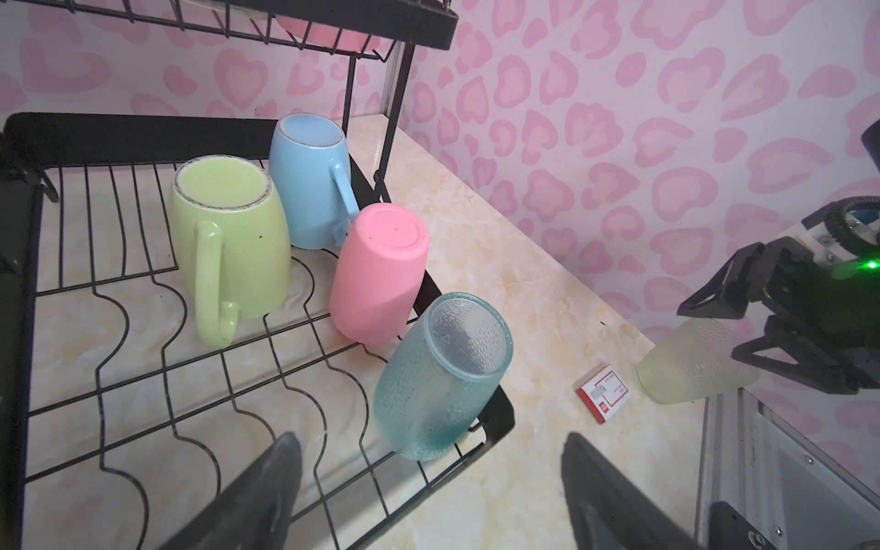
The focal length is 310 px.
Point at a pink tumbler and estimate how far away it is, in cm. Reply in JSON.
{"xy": [376, 277], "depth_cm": 23.1}
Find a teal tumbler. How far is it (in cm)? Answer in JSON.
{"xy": [443, 376], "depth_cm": 17.4}
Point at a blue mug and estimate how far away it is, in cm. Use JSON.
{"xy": [307, 185], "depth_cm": 28.0}
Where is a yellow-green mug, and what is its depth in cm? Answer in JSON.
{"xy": [228, 237], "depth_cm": 20.3}
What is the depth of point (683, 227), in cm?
44.3
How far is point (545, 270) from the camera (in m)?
0.49
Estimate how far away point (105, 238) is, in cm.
27.4
